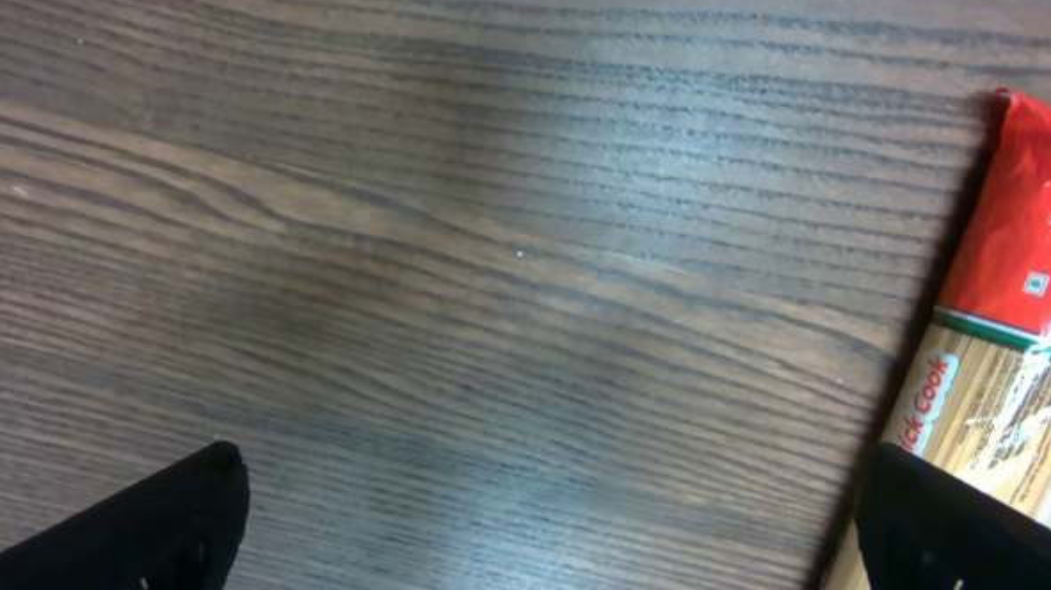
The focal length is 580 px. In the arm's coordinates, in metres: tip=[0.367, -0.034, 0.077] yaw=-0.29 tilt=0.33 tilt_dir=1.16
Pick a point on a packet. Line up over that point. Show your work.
Packet: at (1000, 413)
Spot straight below the gripper: (529, 344)
Error right in the image ≈ 0.137 m
Error up in the image ≈ -0.014 m
Image right, in the arm's axes = (cos(yaw), sin(yaw)) = (cos(-0.29), sin(-0.29)) = (0.958, -0.286)
Image up, in the arm's axes = (-sin(yaw), cos(yaw)) = (0.286, 0.958)
Move = error right × image right + error up × image up = 0.137 × (0.958, -0.286) + (-0.014) × (0.286, 0.958) = (0.127, -0.053) m
Goal = tip + move = (0.367, -0.034) + (0.127, -0.053) = (0.494, -0.087) m
Length of the move = √(0.127² + (-0.053)²) = 0.138 m
Lined up before the move (within 0.02 m)? 0.138 ≥ 0.02, so no
